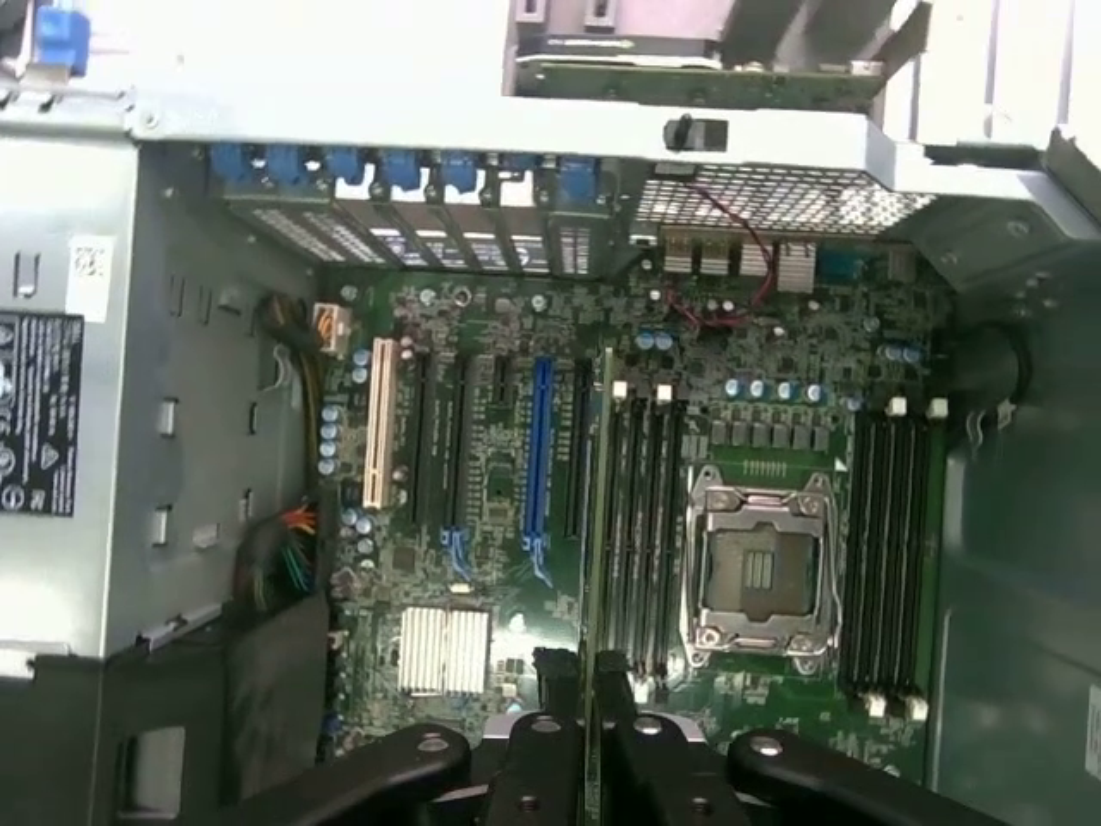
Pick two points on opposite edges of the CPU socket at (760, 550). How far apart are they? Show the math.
True size ~ 8.3 cm
Opposite edges: (756, 652), (763, 488)
Apparent size = sqrt((763 - 756)**2 + (652 - 488)**2) = 164 px
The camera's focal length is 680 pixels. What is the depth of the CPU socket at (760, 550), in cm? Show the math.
Distance = focal length * true size / apparent size = 680 * 8.3 / 164 = 34.4 cm
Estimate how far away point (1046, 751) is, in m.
0.261
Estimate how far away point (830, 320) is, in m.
0.346
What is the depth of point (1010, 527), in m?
0.292
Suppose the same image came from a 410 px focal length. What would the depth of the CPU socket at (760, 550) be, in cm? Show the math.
Distance = focal length * true size / apparent size = 410 * 8.3 / 164 = 20.8 cm
